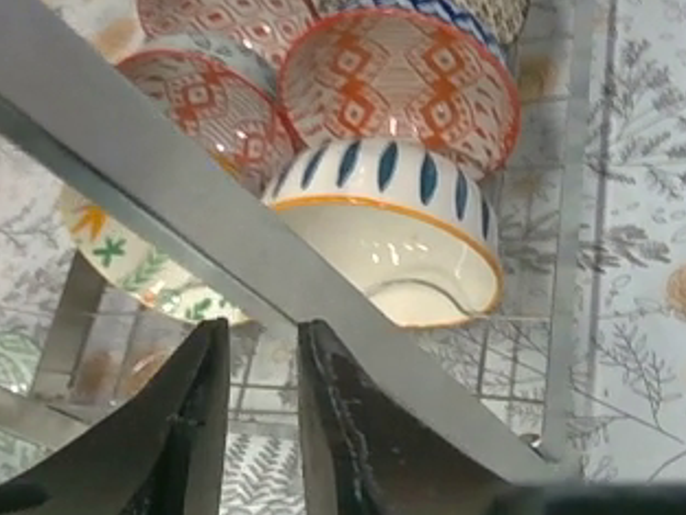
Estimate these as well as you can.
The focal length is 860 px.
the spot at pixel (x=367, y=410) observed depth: 0.098 m
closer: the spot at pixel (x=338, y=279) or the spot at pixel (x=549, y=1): the spot at pixel (x=338, y=279)
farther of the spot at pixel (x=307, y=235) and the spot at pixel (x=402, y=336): the spot at pixel (x=307, y=235)
